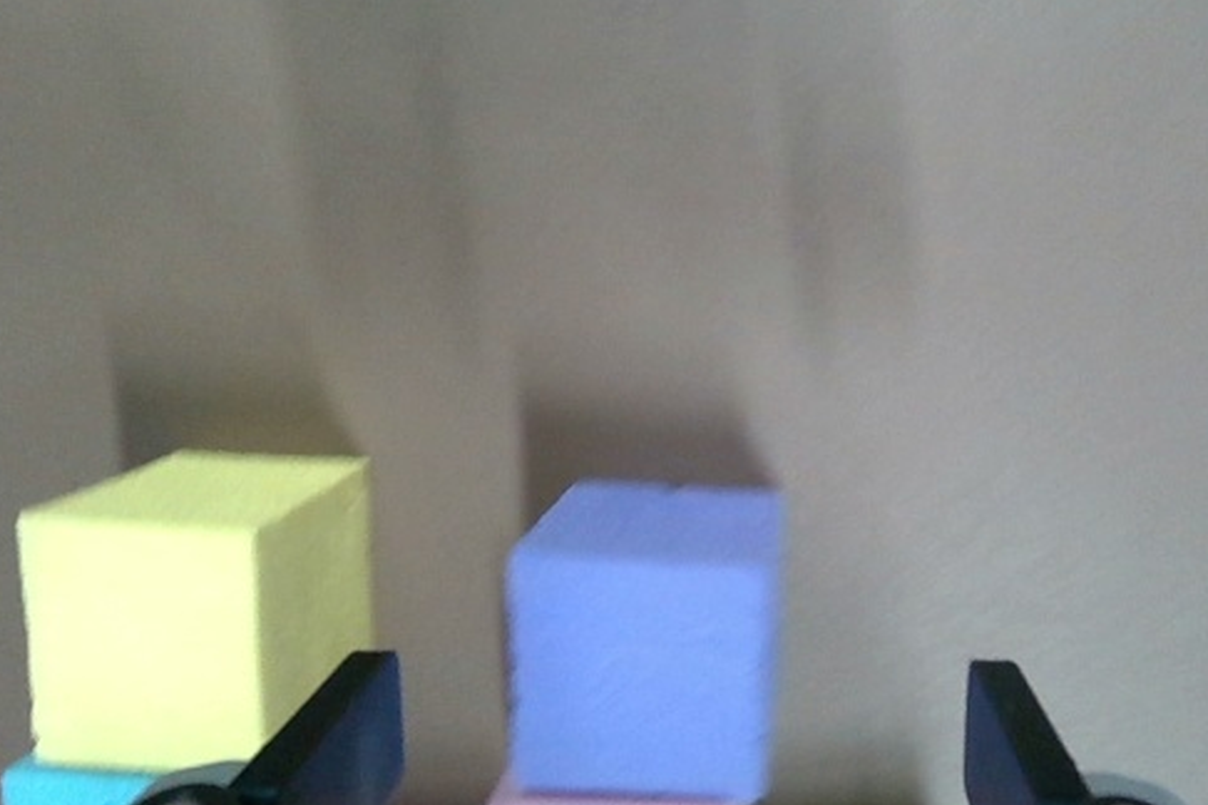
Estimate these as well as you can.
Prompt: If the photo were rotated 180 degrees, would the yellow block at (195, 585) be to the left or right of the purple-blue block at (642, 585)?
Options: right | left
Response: right

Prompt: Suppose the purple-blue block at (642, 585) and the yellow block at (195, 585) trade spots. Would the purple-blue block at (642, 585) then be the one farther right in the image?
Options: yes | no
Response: no

